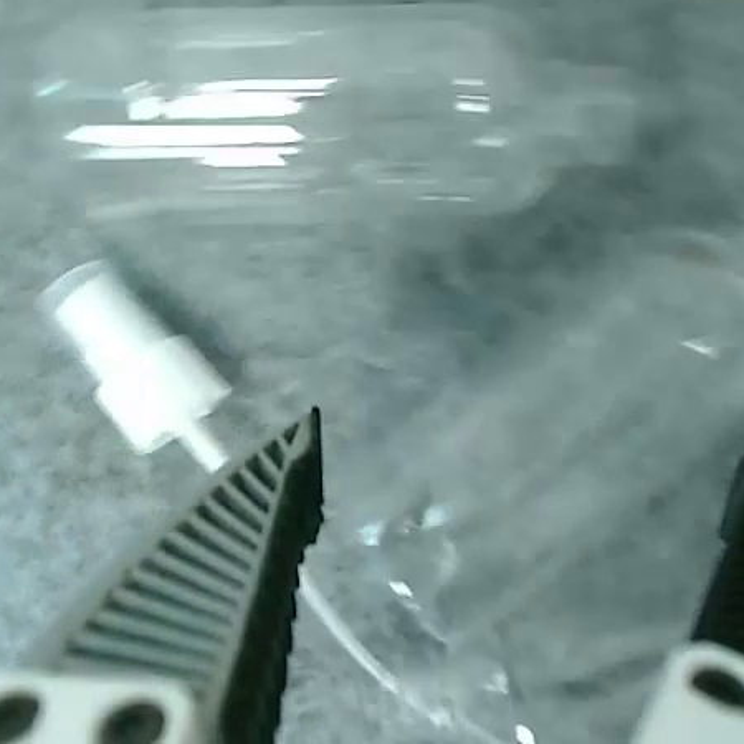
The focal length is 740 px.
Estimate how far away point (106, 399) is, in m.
0.165
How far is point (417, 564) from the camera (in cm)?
17.3
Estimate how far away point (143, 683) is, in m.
0.075
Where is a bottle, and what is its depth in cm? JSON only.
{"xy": [235, 114], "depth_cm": 17.6}
